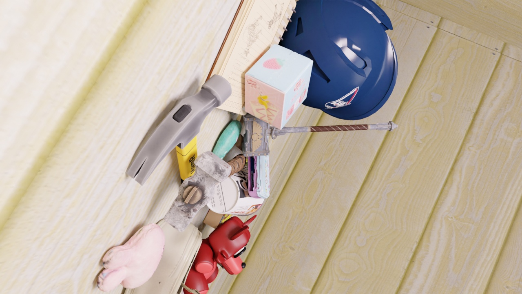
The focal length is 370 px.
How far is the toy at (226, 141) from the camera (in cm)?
76.2
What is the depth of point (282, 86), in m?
0.60
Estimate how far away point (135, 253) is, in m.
0.52
